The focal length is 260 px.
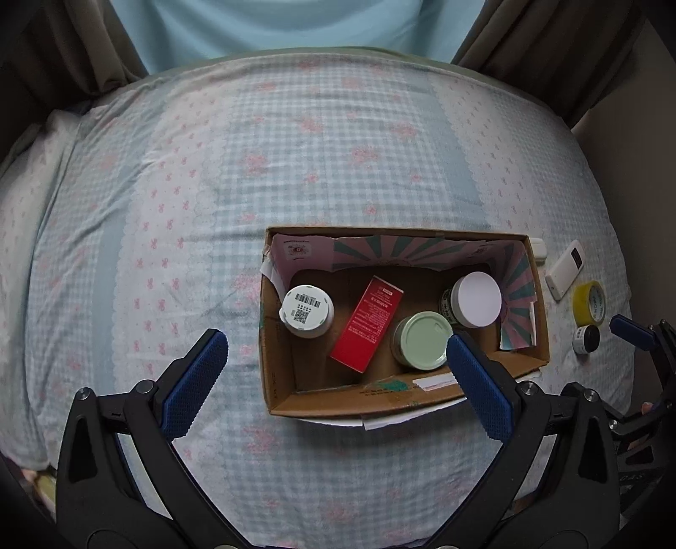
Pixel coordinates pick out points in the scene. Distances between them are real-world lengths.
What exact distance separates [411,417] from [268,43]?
1.007 m

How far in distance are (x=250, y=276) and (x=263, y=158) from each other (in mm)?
189

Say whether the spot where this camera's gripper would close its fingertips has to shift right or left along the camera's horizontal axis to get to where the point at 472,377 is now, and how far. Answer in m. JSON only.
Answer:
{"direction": "right", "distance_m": 0.051}

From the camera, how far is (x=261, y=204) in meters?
0.352

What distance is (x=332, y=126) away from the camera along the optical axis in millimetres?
408

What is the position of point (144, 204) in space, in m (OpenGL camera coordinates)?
(-0.319, 0.089, -0.336)

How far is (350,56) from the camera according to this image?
465 mm

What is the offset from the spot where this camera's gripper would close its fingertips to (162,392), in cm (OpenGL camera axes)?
(-5.7, -0.9, 6.8)

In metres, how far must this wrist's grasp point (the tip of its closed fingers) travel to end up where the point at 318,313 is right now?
0.080

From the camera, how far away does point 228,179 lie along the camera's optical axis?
36.0 cm

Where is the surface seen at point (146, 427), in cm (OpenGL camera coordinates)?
(-5.4, -4.7, -4.6)

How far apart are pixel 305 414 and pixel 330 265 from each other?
174 mm

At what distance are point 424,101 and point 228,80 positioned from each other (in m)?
0.426

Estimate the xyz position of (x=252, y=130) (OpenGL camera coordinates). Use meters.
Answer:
(-0.146, 0.220, -0.392)

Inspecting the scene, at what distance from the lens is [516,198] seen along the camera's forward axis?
0.402 meters

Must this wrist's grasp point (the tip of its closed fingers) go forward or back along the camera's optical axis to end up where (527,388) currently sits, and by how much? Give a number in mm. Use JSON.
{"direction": "back", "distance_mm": 69}

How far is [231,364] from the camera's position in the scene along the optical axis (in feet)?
0.922

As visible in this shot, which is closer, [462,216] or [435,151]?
[462,216]

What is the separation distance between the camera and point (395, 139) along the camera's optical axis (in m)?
0.409

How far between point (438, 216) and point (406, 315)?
159 millimetres

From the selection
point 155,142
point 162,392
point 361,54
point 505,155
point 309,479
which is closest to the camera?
point 162,392

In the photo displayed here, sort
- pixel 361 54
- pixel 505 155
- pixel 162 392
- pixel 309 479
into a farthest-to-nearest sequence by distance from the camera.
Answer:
pixel 361 54
pixel 505 155
pixel 309 479
pixel 162 392

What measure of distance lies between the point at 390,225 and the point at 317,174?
131 millimetres

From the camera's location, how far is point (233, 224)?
0.339 m

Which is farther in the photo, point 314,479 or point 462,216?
point 462,216

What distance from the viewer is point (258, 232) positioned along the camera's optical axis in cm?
33.8

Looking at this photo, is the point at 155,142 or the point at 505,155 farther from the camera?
the point at 505,155
